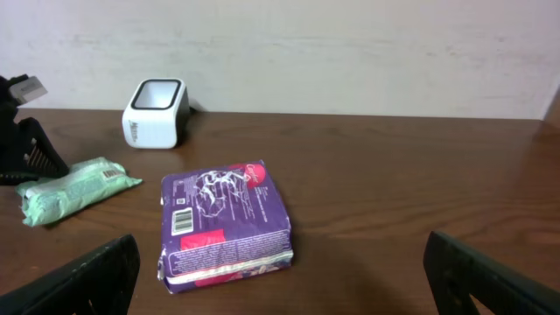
**From the camera's view, does putting your hand on the left side of the green packet at (55, 197) and pushing move the green packet at (55, 197) toward the purple pack?
(a) no (b) yes**
(b)

**From the viewpoint of someone facing the lens, which side is the purple pack on when compared to the green packet at (55, 197), left or right?
(a) right (b) left**
(b)

